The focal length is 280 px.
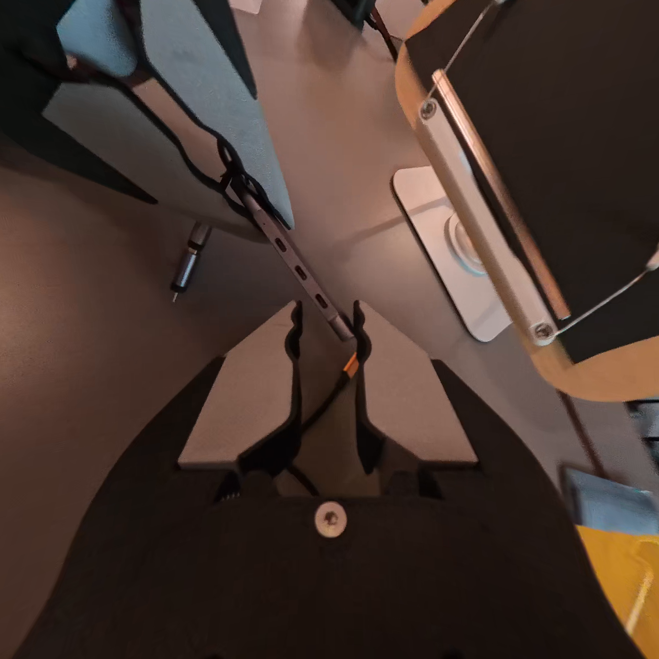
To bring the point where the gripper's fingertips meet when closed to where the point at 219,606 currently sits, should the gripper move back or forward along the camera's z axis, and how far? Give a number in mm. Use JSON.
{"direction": "back", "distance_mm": 113}

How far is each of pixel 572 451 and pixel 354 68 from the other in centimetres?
55.3

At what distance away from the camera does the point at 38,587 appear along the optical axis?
121 mm

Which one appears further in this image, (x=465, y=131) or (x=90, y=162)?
(x=465, y=131)

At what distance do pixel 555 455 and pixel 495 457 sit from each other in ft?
1.202

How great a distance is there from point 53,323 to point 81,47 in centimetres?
12.5

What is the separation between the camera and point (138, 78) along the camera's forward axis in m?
0.125

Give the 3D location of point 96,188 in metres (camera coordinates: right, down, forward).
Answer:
(-0.148, -0.090, 0.176)

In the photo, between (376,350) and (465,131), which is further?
(465,131)

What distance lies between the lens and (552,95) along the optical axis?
0.194 metres

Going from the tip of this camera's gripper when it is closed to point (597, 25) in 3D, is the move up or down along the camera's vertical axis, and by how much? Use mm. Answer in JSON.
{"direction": "up", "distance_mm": 183}

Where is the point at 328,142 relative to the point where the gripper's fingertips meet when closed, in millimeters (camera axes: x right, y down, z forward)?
(-1, -181, 136)

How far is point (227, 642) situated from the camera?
0.037m

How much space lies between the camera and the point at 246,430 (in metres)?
0.070

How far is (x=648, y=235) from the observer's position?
187mm

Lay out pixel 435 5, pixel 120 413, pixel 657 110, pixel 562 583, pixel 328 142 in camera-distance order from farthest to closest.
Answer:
pixel 328 142 → pixel 435 5 → pixel 657 110 → pixel 120 413 → pixel 562 583

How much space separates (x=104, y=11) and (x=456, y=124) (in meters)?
0.221

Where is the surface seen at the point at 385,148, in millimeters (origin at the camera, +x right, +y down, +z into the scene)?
(68, -219, 333)

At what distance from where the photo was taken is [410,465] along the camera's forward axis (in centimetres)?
6.4

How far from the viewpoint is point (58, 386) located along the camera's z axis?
14.2cm

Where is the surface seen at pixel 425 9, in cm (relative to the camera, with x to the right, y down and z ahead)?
(7.5, -25.1, 21.7)

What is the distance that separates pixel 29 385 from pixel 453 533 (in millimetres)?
193

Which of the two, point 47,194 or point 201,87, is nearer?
point 201,87

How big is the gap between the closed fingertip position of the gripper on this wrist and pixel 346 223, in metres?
0.147

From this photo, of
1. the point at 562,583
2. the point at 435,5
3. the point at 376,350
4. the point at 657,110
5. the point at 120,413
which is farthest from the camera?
the point at 435,5

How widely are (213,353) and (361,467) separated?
13.6 cm

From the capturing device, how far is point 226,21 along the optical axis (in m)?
0.100
